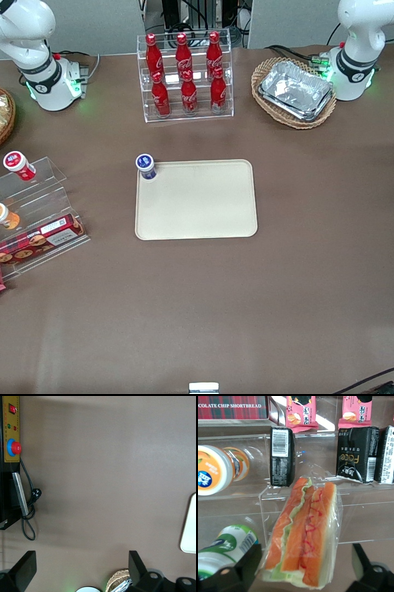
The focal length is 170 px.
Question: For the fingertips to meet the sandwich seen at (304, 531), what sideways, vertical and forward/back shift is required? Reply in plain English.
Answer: To get to the sandwich seen at (304, 531): 2 mm left, 21 mm up and 16 mm back.

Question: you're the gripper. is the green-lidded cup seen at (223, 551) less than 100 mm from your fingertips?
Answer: yes

